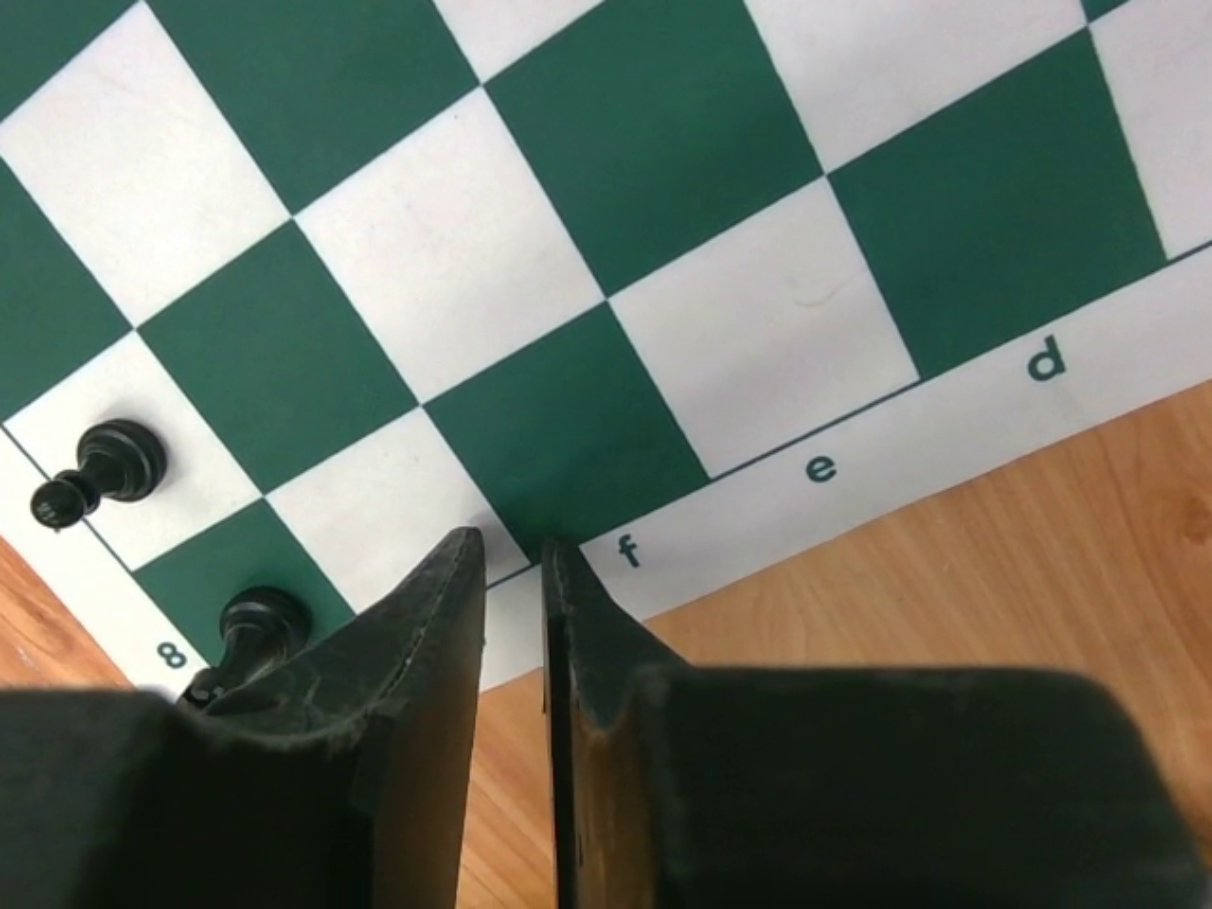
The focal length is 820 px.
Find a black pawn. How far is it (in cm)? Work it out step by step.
Pixel: (118, 472)
Endpoints: (35, 494), (162, 445)
Size in the image = √((162 − 35)² + (494 − 445)²) = 136 px
Physical size ≈ 2.2 cm
Depth = focal length × physical size / size in the image = 820 × 2.2 / 136 = 13.3 cm
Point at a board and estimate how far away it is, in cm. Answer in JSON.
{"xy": [642, 279], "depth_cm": 12.8}
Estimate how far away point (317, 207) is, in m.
0.129
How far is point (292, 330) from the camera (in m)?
0.139
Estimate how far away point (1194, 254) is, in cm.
11.7
